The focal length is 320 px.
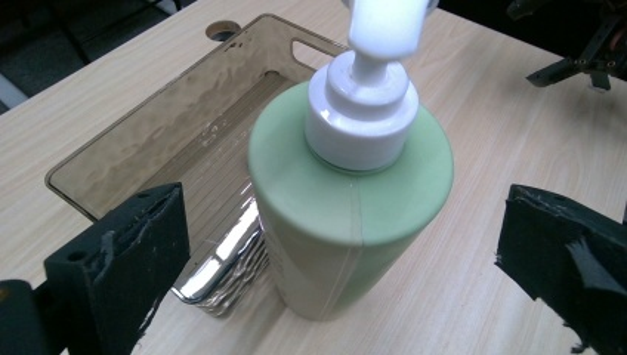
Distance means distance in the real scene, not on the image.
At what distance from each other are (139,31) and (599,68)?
1608mm

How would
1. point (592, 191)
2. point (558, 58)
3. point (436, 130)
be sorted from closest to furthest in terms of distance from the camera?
1. point (436, 130)
2. point (592, 191)
3. point (558, 58)

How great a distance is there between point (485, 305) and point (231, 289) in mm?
211

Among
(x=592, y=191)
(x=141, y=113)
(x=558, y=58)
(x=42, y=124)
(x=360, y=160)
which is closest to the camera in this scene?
(x=360, y=160)

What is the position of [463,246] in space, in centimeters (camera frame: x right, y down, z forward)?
(13.9, 6.4, 29.7)

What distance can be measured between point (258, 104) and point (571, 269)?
0.349 metres

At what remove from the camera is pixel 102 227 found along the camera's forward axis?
67 mm

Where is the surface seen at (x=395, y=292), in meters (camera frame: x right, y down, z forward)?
(0.070, 0.098, 0.274)

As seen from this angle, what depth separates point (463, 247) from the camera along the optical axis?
0.296m

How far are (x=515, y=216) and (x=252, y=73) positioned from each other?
34.7 cm

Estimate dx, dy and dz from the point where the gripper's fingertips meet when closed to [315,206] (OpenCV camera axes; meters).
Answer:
(-0.009, 0.002, -0.005)

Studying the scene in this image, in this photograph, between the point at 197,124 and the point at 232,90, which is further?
the point at 232,90

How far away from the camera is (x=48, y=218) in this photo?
0.972 feet

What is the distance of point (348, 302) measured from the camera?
0.663ft

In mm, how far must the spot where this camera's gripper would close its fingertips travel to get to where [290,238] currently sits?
24

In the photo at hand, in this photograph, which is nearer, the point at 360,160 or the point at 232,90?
the point at 360,160

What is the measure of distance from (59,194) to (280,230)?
198 mm

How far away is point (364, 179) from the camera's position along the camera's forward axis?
0.113 metres

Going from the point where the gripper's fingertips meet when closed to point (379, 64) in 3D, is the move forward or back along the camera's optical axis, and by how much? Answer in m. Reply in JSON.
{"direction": "back", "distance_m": 0.033}

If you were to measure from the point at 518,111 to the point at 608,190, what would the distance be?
0.406 ft

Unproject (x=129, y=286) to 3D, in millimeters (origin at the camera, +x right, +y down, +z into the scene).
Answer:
(-37, 22, 65)

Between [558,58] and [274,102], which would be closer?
[274,102]

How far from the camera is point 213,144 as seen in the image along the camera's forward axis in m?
0.345

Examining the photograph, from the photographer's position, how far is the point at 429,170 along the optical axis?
4.62 inches

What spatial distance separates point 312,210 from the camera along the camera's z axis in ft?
0.352

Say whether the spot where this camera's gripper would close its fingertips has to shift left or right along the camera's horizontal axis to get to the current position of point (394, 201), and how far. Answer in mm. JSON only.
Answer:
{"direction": "right", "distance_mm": 18}

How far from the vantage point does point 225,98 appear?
14.15 inches
